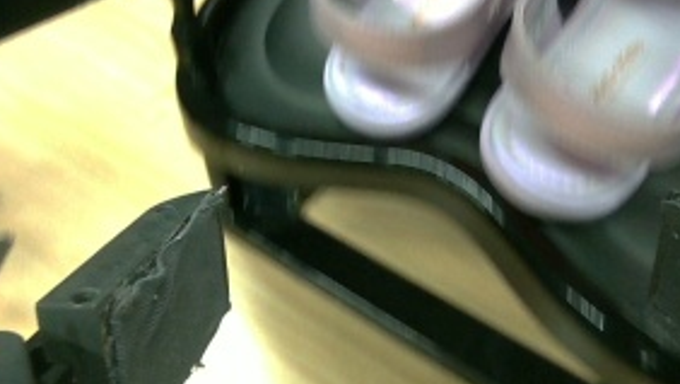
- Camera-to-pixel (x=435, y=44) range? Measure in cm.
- About 15.6 cm
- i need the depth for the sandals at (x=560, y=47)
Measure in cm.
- About 17.3 cm
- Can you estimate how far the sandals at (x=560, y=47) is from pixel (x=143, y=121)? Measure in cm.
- About 28.5 cm
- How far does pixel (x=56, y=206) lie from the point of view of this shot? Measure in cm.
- About 32.0 cm
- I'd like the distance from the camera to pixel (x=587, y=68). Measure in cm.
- About 16.9 cm
